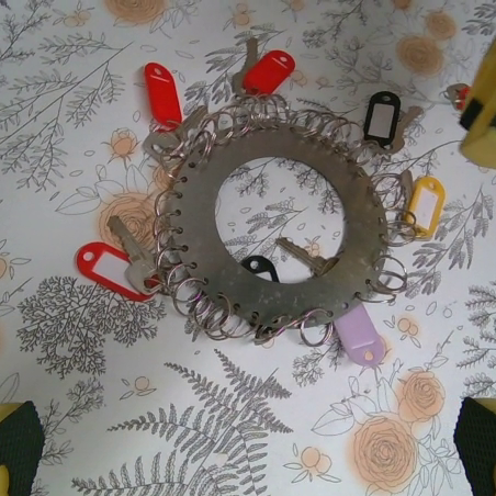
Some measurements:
Rotate the picture so its right edge becomes the top. Is the yellow key tag at (428, 196) now above or below the red-tagged key at (272, 70)? Return JSON.
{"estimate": "above"}
Would it be wrong to deny that the yellow key tag at (428, 196) is to the right of the red-tagged key at (272, 70), from the camera's perspective? Return JSON.
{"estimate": "yes"}
